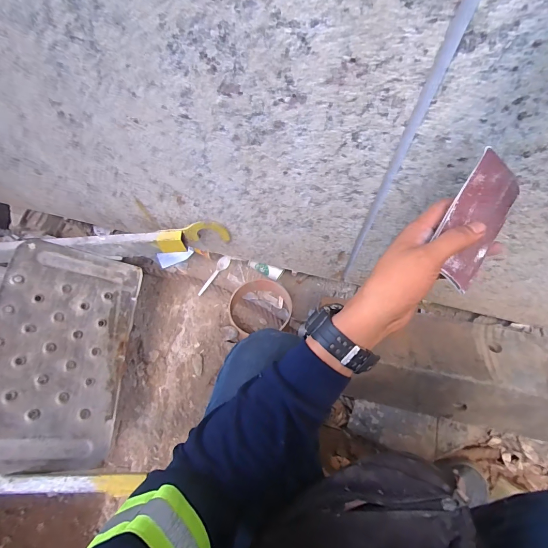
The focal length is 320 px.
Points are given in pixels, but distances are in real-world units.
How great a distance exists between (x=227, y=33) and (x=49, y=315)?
594mm

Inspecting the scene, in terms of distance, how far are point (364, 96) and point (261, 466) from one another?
0.384 meters

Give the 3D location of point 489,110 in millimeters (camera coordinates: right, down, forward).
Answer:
(209, -159, 316)

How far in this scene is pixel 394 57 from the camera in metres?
0.293

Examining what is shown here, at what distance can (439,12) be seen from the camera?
0.254 metres

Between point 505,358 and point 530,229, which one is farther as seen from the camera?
point 505,358

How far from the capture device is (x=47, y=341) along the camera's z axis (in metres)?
0.619

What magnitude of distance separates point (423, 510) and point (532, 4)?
1.388 ft

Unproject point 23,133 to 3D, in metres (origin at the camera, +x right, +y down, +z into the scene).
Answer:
(-0.438, -0.245, 0.567)

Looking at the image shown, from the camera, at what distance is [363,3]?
0.858 ft

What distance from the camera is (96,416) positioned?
62.9 cm

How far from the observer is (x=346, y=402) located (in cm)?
74.5

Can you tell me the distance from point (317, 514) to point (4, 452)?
519mm

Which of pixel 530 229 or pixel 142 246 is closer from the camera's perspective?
pixel 530 229

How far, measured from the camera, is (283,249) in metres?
0.718

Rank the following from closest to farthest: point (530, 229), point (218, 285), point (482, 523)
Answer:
point (482, 523) → point (530, 229) → point (218, 285)

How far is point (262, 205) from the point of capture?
1.893 ft

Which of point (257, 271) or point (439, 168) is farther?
point (257, 271)

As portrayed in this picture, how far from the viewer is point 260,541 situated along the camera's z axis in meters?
0.303

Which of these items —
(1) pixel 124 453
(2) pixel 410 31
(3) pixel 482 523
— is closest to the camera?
(2) pixel 410 31

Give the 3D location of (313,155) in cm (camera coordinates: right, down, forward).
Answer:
(5.2, -15.8, 43.1)

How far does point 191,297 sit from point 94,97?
546 millimetres

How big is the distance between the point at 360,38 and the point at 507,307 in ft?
2.175
